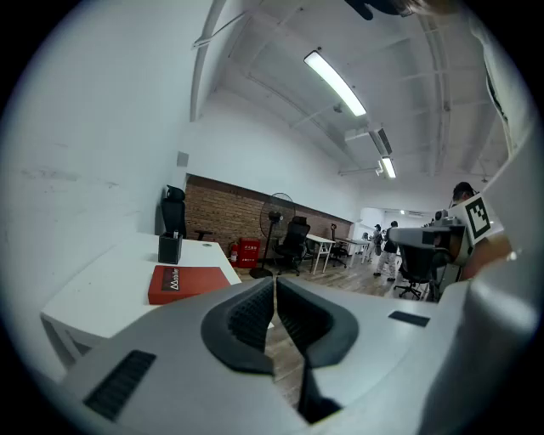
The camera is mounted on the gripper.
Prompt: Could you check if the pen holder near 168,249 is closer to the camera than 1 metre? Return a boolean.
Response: true

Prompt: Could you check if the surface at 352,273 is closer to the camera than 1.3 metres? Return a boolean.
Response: false

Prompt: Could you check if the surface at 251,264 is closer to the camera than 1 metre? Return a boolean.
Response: false

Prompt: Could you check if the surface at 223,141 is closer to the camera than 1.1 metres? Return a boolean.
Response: false

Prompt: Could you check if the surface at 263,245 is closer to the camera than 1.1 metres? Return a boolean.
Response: false

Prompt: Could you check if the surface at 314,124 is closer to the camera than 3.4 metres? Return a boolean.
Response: true

